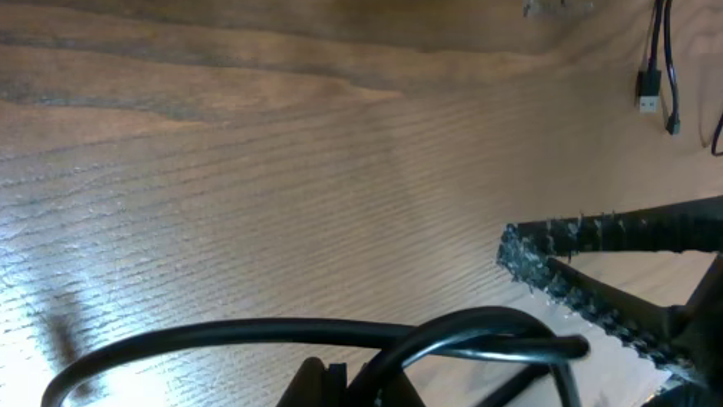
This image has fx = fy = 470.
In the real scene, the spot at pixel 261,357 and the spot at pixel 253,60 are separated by 0.134m, point to point.
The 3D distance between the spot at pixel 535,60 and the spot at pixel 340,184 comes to 0.164m.
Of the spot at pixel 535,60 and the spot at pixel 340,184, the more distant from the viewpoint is the spot at pixel 535,60.
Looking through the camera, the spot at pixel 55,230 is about 0.155m away.
